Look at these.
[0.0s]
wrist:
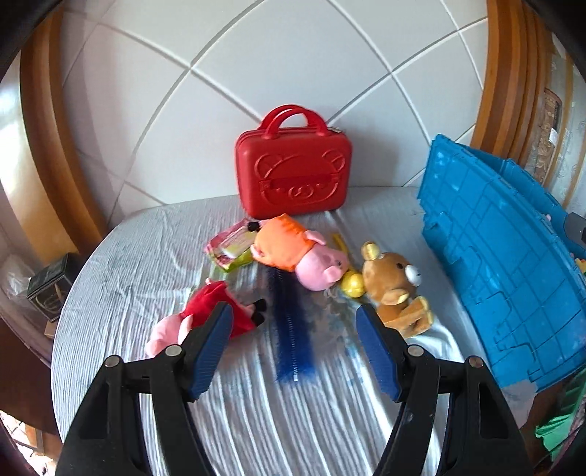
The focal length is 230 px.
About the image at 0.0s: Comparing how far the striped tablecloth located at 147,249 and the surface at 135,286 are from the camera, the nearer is the surface at 135,286.
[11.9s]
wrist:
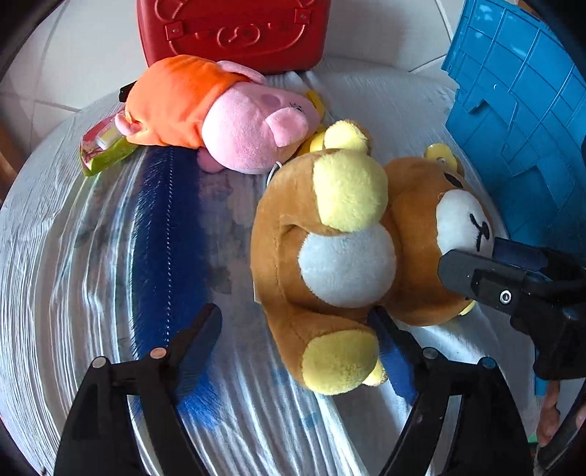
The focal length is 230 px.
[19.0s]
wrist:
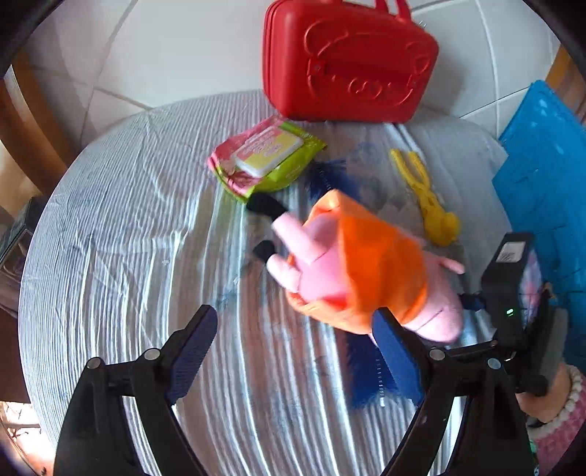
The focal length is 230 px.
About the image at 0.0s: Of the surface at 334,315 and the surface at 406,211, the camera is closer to the surface at 334,315.
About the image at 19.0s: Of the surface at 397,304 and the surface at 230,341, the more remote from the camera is the surface at 230,341.
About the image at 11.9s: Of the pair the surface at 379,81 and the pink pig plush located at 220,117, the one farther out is the surface at 379,81.
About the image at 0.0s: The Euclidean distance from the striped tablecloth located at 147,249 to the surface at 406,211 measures 80 cm.
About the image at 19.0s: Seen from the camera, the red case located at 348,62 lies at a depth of 24 cm.
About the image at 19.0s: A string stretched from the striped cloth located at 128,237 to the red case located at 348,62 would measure 40 cm.
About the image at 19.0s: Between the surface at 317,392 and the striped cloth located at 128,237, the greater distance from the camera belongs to the striped cloth located at 128,237.
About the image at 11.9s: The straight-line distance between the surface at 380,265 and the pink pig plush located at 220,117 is 14 cm.
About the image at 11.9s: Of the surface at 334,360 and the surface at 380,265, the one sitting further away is the surface at 380,265.
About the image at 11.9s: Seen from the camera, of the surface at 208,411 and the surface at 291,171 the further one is the surface at 208,411.
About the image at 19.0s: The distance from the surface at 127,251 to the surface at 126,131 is 33 cm.
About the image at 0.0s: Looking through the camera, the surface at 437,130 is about 64 cm away.
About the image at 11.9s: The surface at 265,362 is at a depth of 14 cm.
